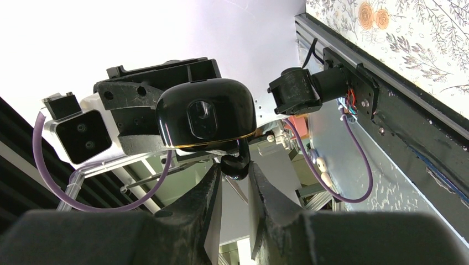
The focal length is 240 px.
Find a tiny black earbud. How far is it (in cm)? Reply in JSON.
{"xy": [235, 164], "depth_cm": 13.6}
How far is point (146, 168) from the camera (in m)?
3.352
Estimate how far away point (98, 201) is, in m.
2.609
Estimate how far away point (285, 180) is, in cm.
264.0
